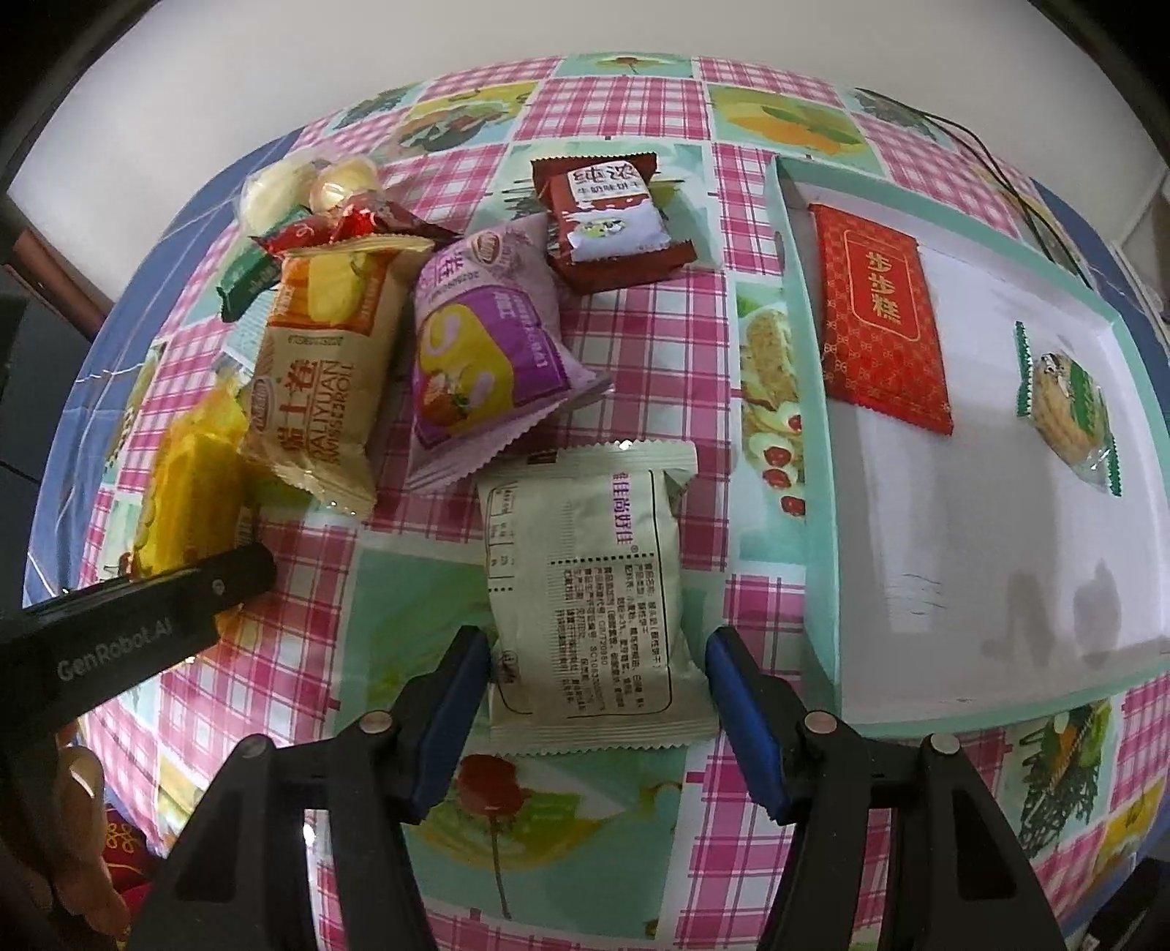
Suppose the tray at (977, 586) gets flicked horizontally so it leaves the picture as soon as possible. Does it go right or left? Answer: right
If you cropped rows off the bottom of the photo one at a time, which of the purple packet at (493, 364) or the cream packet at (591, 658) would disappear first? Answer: the cream packet
